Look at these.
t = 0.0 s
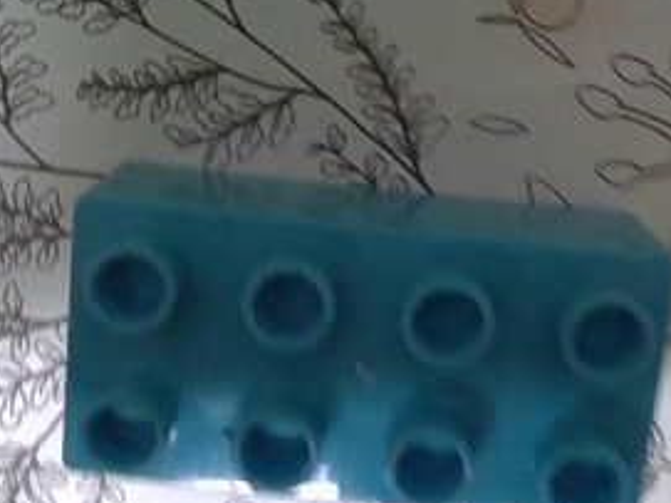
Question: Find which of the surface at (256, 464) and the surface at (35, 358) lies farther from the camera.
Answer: The surface at (35, 358).

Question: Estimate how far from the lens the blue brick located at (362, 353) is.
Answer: 10.3cm.

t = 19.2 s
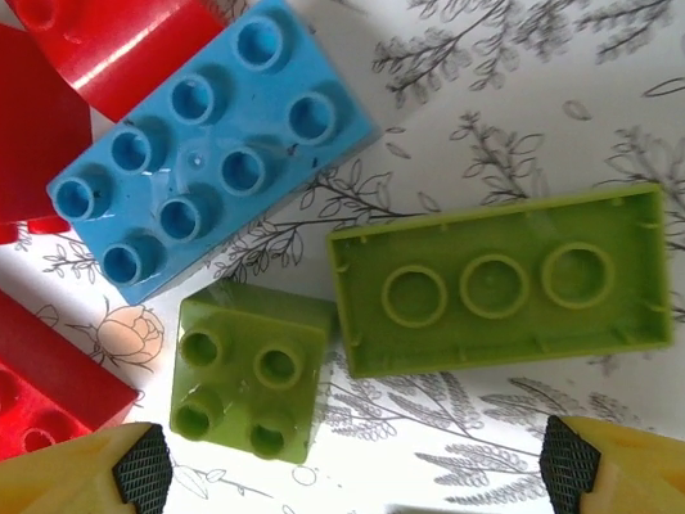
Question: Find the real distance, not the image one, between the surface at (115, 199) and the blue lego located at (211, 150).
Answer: 2.3cm.

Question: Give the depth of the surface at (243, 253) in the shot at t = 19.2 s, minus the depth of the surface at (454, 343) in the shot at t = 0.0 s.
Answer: 2.0cm.

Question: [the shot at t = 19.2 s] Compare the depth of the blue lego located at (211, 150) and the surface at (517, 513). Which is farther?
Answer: The surface at (517, 513).

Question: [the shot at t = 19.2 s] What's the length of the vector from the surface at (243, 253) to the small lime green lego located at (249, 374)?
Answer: 3.0cm.

